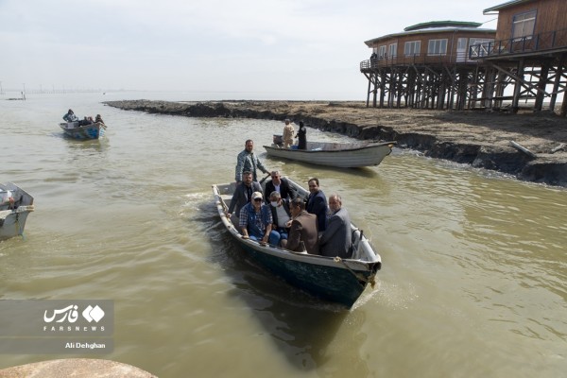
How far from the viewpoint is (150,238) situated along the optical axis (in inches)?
354

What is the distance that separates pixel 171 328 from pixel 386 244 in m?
5.31

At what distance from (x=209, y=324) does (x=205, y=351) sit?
61 cm

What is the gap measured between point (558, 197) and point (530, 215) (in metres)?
2.71

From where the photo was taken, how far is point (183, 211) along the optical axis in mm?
11070

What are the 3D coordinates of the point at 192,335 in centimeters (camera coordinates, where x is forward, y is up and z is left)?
(547, -219, 136)

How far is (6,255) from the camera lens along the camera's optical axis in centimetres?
772

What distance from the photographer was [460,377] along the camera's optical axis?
185 inches

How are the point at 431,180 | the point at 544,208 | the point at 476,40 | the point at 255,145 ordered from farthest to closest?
the point at 476,40
the point at 255,145
the point at 431,180
the point at 544,208

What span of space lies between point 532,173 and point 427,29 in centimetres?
2559

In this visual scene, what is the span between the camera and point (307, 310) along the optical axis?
19.7 ft

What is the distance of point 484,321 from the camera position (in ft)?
19.1

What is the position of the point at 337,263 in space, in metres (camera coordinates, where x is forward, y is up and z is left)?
(5.18, -1.05, -0.77)

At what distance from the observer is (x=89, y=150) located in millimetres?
22016

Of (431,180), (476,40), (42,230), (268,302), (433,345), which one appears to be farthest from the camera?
(476,40)

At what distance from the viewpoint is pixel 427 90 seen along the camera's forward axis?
129 feet

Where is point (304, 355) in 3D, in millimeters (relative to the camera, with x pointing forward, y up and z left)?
(5105, -2329, -297)

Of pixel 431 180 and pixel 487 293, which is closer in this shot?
pixel 487 293

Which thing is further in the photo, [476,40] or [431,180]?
[476,40]

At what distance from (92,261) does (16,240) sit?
224 cm

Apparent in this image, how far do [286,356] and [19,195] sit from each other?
776cm

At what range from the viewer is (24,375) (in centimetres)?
300
